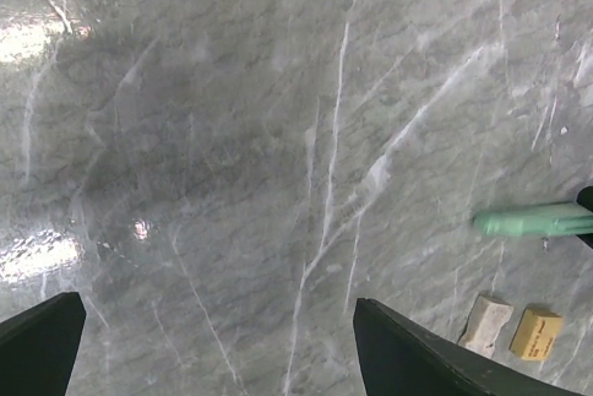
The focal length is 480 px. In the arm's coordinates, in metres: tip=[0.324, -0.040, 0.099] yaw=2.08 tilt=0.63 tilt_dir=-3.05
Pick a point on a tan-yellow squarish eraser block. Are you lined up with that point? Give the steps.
Tan-yellow squarish eraser block: at (536, 335)
Spot straight below the gripper: (173, 230)
Gap right in the image ~ 0.233 m
Gap up in the image ~ -0.084 m
Image right, in the arm's axes = (cos(yaw), sin(yaw)) = (cos(2.08), sin(2.08)) = (-0.487, 0.873)
Image up, in the arm's axes = (-sin(yaw), cos(yaw)) = (-0.873, -0.487)
Move = gap right * image right + gap up * image up = 0.233 * (-0.487, 0.873) + (-0.084) * (-0.873, -0.487) = (-0.040, 0.244) m
Target = tip + move = (0.324, -0.040) + (-0.040, 0.244) = (0.284, 0.204) m
Length of the move = sqrt((-0.040)**2 + 0.244**2) = 0.247 m
Lined up (within 0.02 m)? 0.247 >= 0.02, so no
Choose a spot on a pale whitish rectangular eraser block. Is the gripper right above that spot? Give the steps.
Pale whitish rectangular eraser block: at (489, 314)
Spot straight below the gripper: (173, 230)
Gap right in the image ~ 0.191 m
Gap up in the image ~ -0.064 m
Image right, in the arm's axes = (cos(yaw), sin(yaw)) = (cos(2.08), sin(2.08)) = (-0.487, 0.873)
Image up, in the arm's axes = (-sin(yaw), cos(yaw)) = (-0.873, -0.487)
Move = gap right * image right + gap up * image up = 0.191 * (-0.487, 0.873) + (-0.064) * (-0.873, -0.487) = (-0.037, 0.198) m
Target = tip + move = (0.324, -0.040) + (-0.037, 0.198) = (0.287, 0.158) m
Length of the move = sqrt((-0.037)**2 + 0.198**2) = 0.201 m
Lined up (within 0.02 m)? 0.201 >= 0.02, so no
